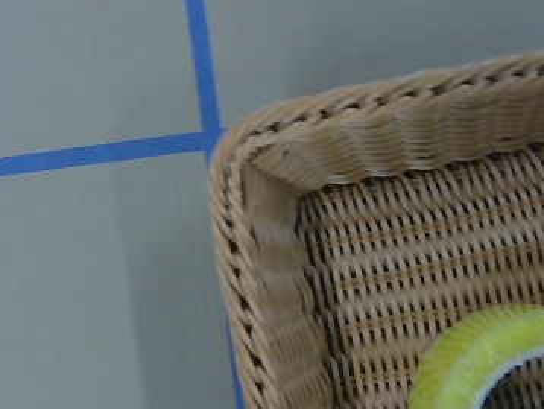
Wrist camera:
depth reading for pixel (408, 347):
14 inches
3D distance between pixel (347, 177) and pixel (415, 345):
3 inches
3D dist pixel (9, 146) to pixel (198, 289):
5 inches
distance camera to pixel (347, 177):
14 inches
